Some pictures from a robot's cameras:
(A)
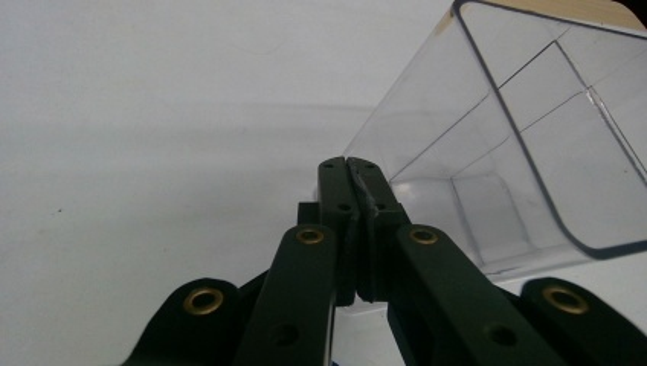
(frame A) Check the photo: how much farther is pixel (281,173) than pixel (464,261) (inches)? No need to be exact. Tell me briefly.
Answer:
Looks like 4in.
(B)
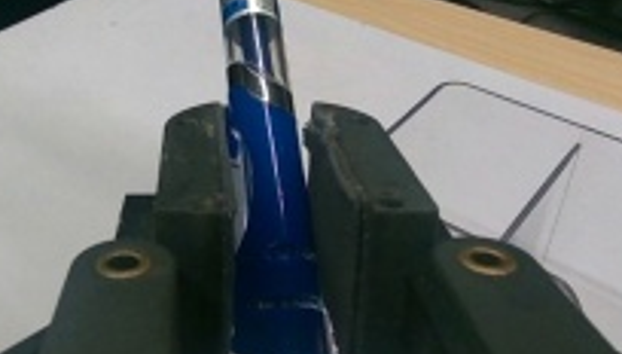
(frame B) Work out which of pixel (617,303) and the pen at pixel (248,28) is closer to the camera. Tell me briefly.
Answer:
The pen at pixel (248,28) is closer to the camera.
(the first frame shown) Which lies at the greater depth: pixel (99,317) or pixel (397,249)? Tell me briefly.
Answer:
Pixel (99,317) lies farther out.
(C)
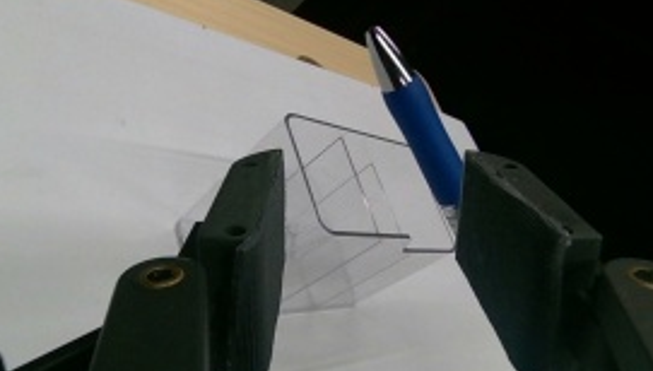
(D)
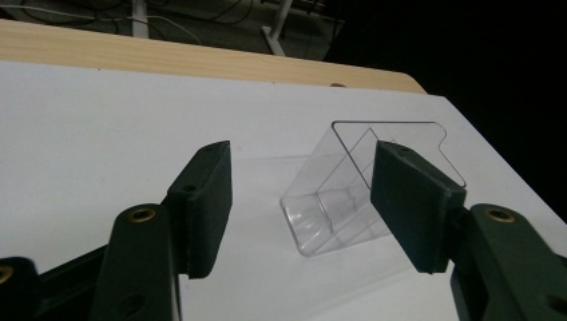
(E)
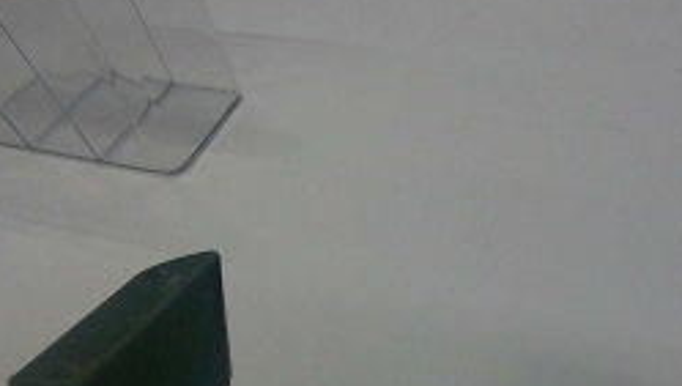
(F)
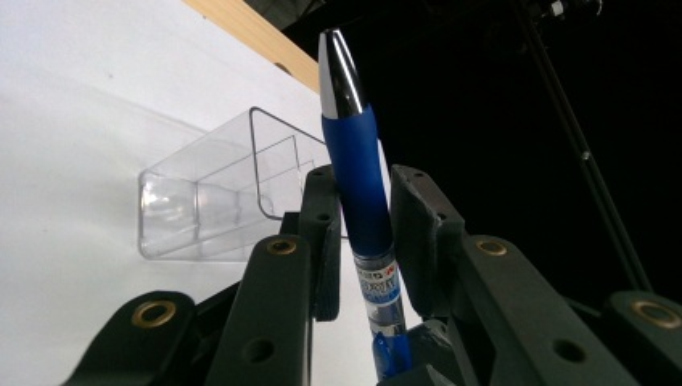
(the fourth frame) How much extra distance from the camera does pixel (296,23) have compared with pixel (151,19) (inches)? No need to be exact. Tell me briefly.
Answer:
About 22in further away.
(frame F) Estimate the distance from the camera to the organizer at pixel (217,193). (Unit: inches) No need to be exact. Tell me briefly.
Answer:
Estimated at 7in.
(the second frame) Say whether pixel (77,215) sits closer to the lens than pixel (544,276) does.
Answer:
no
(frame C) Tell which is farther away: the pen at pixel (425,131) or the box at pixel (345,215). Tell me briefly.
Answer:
The box is the more distant one.
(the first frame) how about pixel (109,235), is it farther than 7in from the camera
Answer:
no
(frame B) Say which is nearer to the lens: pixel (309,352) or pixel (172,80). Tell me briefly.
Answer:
Closer: pixel (309,352)
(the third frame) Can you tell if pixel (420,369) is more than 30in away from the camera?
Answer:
no
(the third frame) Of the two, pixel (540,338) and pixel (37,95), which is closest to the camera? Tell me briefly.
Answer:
Pixel (540,338), by the look of it.
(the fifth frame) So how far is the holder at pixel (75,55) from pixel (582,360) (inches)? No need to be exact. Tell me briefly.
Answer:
Straight line: 8in.
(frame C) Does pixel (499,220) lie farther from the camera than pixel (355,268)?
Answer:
no
